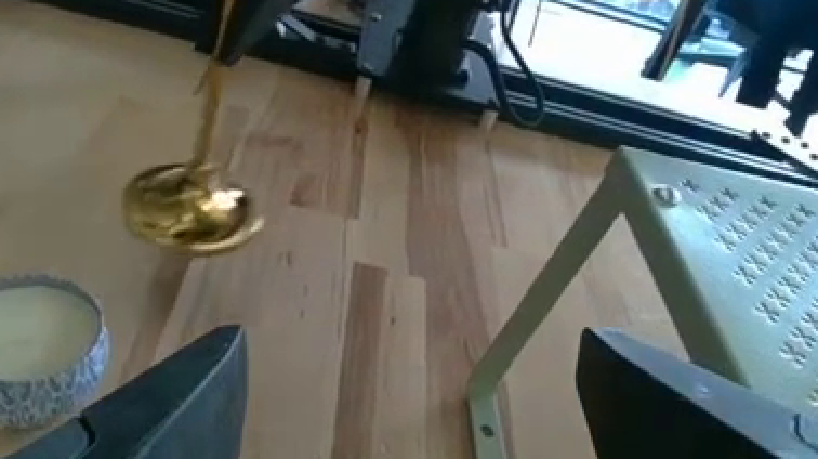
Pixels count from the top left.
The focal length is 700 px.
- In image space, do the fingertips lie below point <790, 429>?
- No.
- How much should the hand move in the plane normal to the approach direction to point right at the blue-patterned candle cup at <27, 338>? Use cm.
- Left 14.6 centimeters / down 8.2 centimeters.
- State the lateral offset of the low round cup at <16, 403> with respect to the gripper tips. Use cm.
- Left 14.0 centimeters.
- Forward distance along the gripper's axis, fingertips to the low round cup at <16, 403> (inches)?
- 5.0 inches.
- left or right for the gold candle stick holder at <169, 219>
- Left.
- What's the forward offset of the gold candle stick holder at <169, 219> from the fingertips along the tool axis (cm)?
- 26.3 centimeters.
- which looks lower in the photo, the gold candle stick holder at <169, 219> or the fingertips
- The fingertips.
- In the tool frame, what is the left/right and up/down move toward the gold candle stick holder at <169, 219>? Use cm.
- Left 11.5 centimeters / down 7.1 centimeters.
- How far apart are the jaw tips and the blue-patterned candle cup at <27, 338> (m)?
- 0.226 meters.
